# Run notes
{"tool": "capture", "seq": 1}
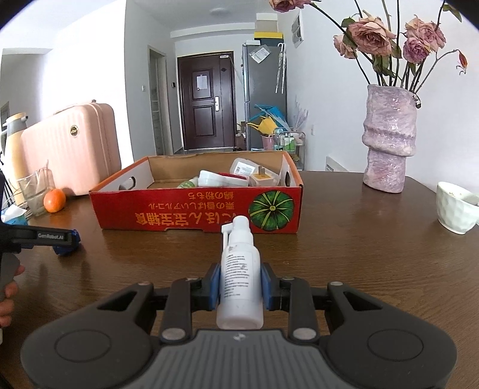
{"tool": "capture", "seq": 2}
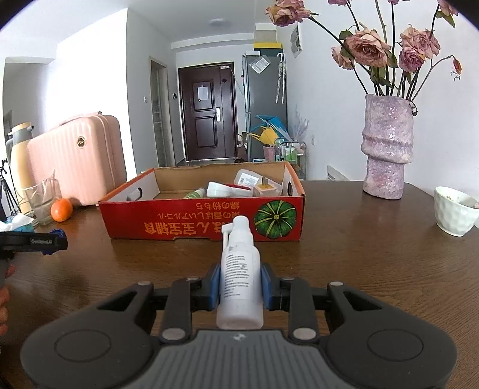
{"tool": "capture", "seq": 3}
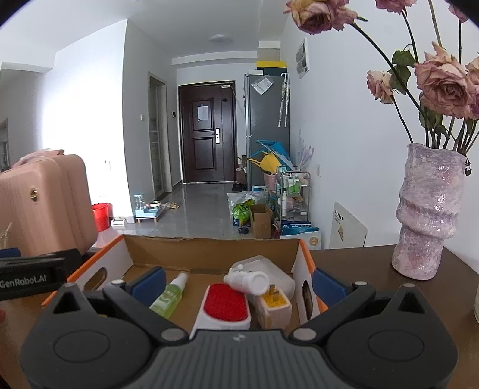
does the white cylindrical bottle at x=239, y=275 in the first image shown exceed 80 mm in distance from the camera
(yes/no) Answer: yes
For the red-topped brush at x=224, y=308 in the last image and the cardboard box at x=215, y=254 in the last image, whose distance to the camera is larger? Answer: the cardboard box
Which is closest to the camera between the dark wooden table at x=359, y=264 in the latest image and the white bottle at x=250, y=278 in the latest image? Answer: the white bottle
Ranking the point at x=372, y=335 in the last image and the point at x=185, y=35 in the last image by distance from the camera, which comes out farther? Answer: the point at x=185, y=35 in the last image
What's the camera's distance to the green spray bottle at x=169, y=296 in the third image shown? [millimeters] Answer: 268 mm
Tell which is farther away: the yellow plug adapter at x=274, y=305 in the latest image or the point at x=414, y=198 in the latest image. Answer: the point at x=414, y=198 in the latest image
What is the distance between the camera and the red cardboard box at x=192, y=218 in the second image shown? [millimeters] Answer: 305 mm
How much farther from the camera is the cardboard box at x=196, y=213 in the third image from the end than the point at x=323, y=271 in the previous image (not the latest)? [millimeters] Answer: 45 mm
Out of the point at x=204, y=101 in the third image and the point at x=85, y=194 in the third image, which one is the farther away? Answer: the point at x=204, y=101 in the third image
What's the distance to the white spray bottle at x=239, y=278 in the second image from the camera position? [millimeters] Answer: 116 mm
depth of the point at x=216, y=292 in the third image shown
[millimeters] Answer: 256 mm
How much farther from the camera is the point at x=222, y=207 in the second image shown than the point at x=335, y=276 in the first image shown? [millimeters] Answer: 73 mm
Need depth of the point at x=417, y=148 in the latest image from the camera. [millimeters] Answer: 275 mm
